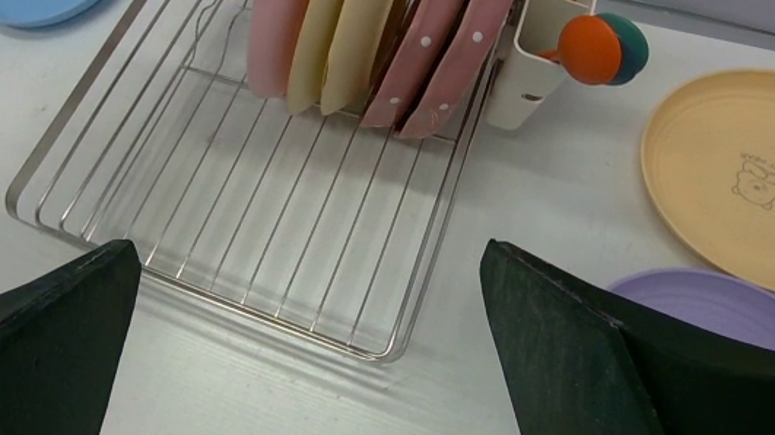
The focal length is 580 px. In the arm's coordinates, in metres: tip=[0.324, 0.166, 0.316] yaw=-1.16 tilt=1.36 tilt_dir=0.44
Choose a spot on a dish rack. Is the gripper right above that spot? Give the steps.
Dish rack: at (302, 224)
Where the gripper would land: (363, 403)
Offset right in the image ≈ -0.046 m
Offset up in the image ≈ 0.144 m
Image right, in the arm's axes = (cos(yaw), sin(yaw)) = (cos(-1.16), sin(-1.16)) = (0.399, -0.917)
Image up, in the arm's axes = (-sin(yaw), cos(yaw)) = (0.917, 0.399)
Move = offset right × image right + offset up × image up = -0.046 × (0.399, -0.917) + 0.144 × (0.917, 0.399) = (0.114, 0.100) m
New position = tip + move = (0.324, 0.166) + (0.114, 0.100) = (0.438, 0.266) m
Length of the move = √(0.114² + 0.100²) = 0.152 m
Lined up (within 0.02 m)? 0.152 ≥ 0.02, so no
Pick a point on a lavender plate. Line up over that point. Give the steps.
Lavender plate: at (717, 304)
Where the gripper would land: (363, 403)
Offset right in the image ≈ 0.264 m
Offset up in the image ≈ 0.065 m
Image right, in the arm's axes = (cos(yaw), sin(yaw)) = (cos(-1.16), sin(-1.16)) = (0.399, -0.917)
Image up, in the arm's axes = (-sin(yaw), cos(yaw)) = (0.917, 0.399)
Move = offset right × image right + offset up × image up = 0.264 × (0.399, -0.917) + 0.065 × (0.917, 0.399) = (0.165, -0.216) m
New position = tip + move = (0.324, 0.166) + (0.165, -0.216) = (0.489, -0.050) m
Length of the move = √(0.165² + (-0.216)²) = 0.272 m
Lined up before the move (within 0.02 m)? 0.272 ≥ 0.02, so no
